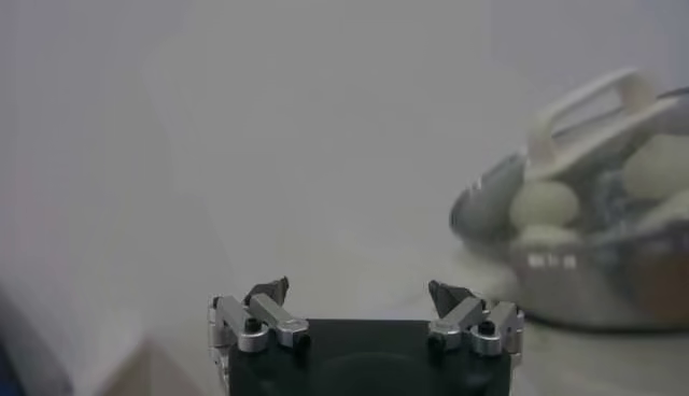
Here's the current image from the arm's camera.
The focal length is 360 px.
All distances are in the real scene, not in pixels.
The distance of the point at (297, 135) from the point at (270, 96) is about 6.8 cm.
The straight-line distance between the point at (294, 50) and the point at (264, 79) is 6.0 cm.
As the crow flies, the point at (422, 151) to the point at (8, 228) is 68.1 cm.
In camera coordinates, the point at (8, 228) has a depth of 57.8 cm.
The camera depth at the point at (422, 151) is 51.5 cm.
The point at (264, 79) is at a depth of 51.3 cm.
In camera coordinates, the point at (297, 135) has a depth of 52.5 cm.
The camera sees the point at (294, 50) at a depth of 50.4 cm.
